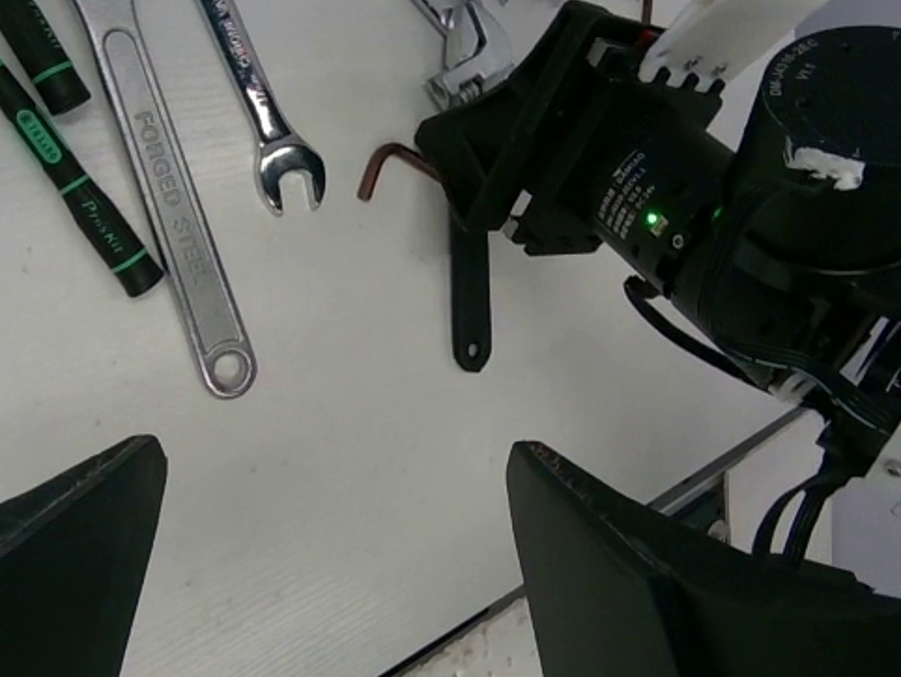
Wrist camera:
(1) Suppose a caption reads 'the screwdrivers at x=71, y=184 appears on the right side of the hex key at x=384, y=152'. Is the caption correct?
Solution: No.
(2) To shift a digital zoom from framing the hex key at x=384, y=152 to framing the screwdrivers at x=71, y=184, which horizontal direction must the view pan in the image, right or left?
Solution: Left.
